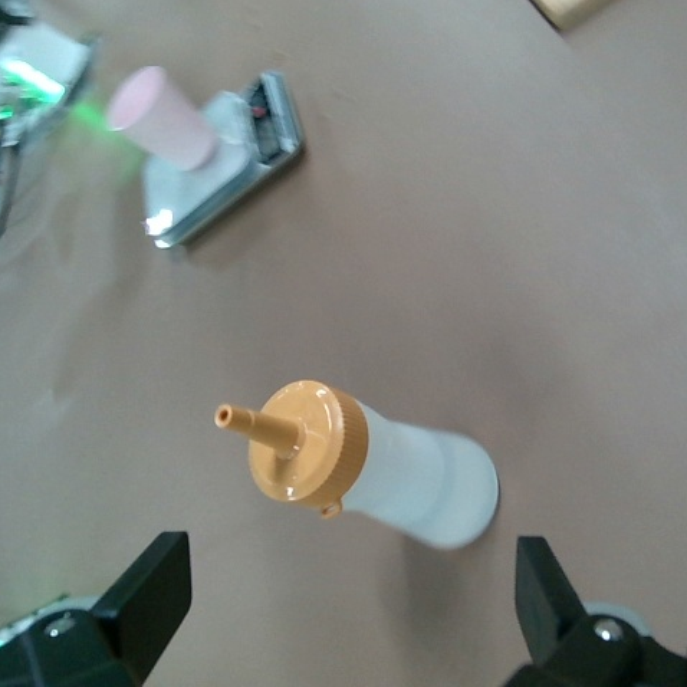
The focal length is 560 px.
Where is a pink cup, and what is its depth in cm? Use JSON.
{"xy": [150, 108], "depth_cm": 52.1}
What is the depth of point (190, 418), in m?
0.515
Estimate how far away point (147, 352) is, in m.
0.587
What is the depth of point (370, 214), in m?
0.490
